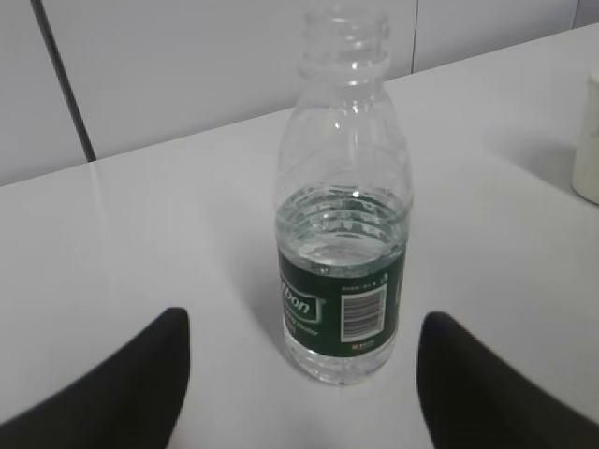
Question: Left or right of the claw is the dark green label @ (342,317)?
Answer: Right.

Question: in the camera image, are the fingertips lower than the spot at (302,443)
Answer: No.

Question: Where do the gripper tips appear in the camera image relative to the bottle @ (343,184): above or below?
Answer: Below.

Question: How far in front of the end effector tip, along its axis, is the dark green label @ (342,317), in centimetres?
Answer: Approximately 7.0 centimeters.

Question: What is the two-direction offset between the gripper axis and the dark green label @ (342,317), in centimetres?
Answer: Right 1.5 centimeters and down 3.9 centimeters.

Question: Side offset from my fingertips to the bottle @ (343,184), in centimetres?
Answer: Right 1.4 centimeters.

